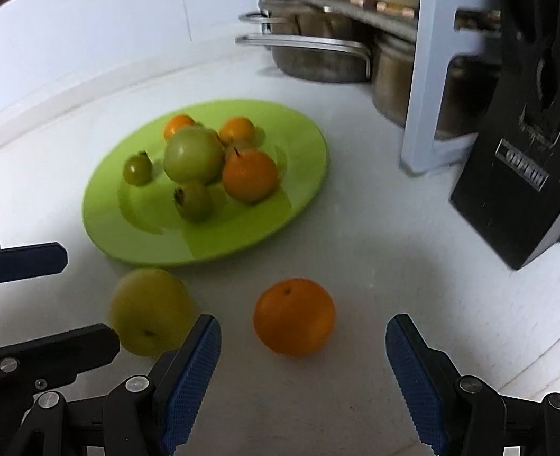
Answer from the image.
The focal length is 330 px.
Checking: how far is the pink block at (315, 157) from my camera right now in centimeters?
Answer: not in frame
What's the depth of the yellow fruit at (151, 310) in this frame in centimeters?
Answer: 15.1 centimeters
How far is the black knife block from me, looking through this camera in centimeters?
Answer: 13.1 centimeters
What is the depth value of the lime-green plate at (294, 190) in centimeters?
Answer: 23.6 centimeters
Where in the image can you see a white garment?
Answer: can't see any white garment
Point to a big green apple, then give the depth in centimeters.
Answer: (193, 156), 24.1 centimeters
